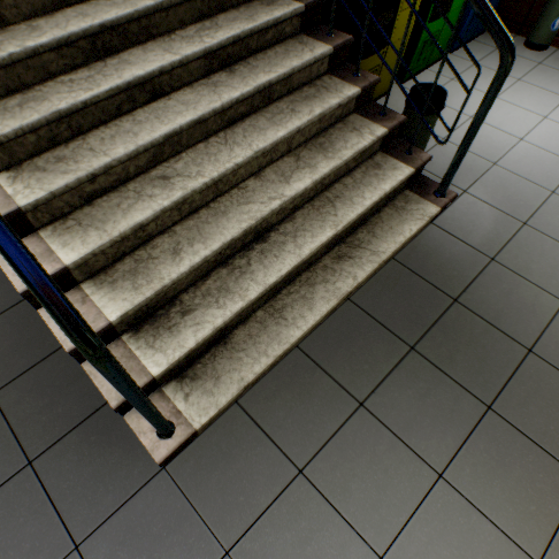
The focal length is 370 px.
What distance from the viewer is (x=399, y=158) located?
9.22 feet

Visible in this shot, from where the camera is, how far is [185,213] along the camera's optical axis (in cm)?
212

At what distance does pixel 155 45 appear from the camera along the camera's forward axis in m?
2.24

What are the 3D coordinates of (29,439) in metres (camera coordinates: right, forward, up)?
(-1.36, 1.87, -0.87)

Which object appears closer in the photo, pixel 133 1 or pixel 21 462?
pixel 21 462

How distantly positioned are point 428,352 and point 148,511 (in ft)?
5.84

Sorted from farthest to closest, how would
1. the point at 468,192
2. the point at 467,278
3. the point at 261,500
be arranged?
the point at 468,192 > the point at 467,278 > the point at 261,500

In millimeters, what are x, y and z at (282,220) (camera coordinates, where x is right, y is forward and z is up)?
(10, 2401, 379)

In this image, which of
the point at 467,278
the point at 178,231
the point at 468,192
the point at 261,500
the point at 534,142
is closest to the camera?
the point at 261,500

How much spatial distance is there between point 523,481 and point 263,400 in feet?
4.49

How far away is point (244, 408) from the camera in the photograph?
2.03m

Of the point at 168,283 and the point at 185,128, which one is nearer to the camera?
the point at 168,283

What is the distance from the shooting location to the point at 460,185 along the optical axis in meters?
3.19

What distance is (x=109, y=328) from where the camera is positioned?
1727 mm

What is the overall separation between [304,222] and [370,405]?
1175 millimetres

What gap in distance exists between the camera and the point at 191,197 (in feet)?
6.68

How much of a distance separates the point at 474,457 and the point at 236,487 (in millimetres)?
1244

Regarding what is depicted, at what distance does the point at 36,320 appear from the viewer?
2.29 metres

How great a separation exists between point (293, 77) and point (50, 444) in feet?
8.86

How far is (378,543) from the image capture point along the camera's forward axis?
1703mm

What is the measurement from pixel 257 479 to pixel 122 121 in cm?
208

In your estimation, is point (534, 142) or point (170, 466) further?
point (534, 142)

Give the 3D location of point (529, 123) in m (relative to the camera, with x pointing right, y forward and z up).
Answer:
(2.37, 3.75, 1.48)
